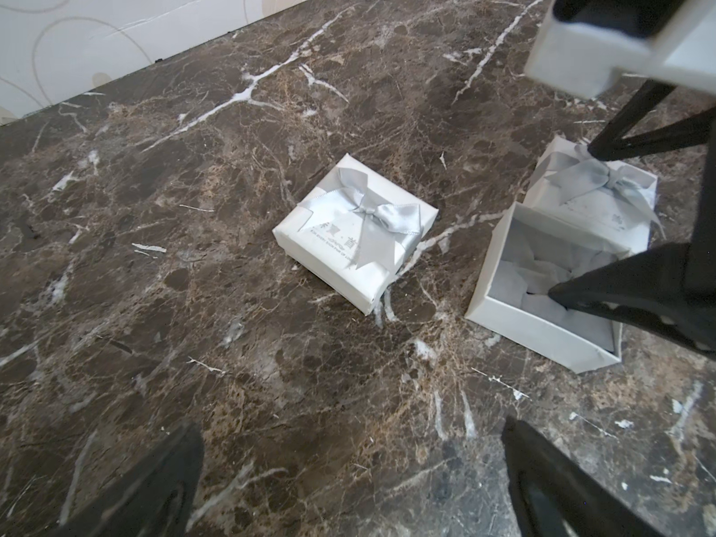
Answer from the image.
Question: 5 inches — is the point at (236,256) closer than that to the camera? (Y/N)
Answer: N

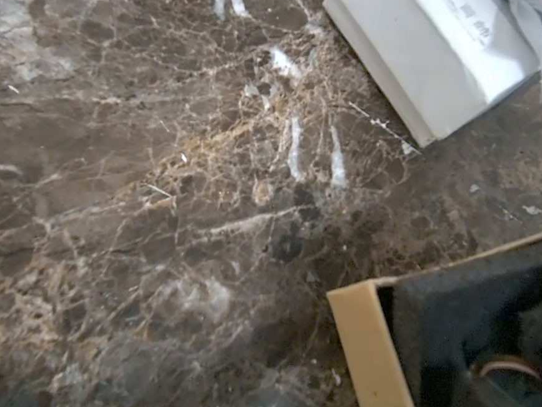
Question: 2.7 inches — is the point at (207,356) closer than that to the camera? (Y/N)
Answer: N

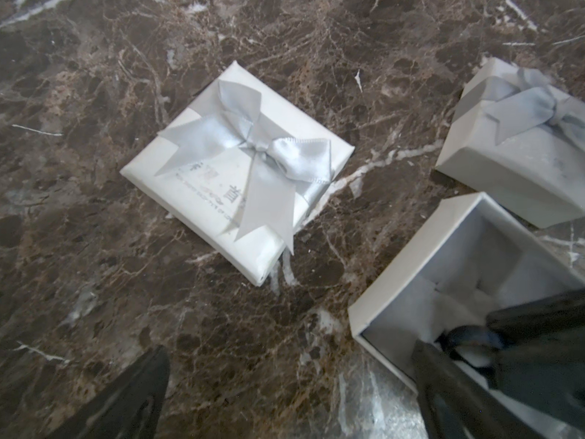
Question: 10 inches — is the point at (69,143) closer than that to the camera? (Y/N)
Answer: Y

